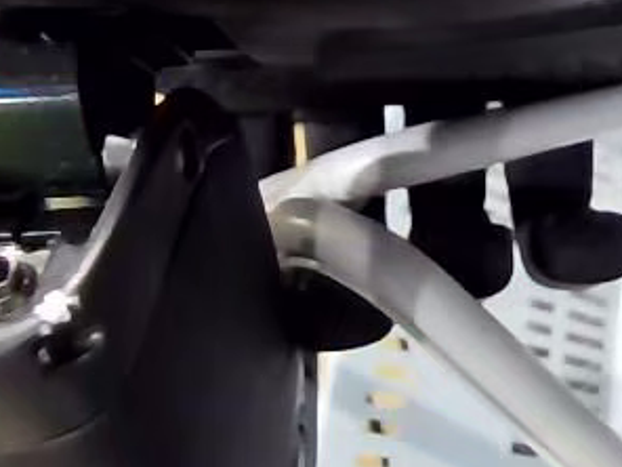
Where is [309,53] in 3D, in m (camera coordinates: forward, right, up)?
(0.066, 0.000, 0.019)

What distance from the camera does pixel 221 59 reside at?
7.2 cm

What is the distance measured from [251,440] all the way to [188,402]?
0.02 meters

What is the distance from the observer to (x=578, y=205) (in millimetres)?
124

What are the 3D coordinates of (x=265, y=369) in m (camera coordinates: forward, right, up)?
(0.084, -0.006, -0.017)

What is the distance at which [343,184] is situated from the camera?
98mm

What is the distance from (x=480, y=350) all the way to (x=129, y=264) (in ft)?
0.19

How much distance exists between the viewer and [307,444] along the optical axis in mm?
100

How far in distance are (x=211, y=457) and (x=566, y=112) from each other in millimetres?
71

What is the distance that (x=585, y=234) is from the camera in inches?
4.81

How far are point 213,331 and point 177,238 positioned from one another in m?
0.01

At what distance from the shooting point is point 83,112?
0.198 ft

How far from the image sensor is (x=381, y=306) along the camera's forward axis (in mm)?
94

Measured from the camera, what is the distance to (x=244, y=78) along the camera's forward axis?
0.08m

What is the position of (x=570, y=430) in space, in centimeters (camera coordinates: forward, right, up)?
(10.3, 4.1, -3.1)

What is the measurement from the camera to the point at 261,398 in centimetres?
8.2
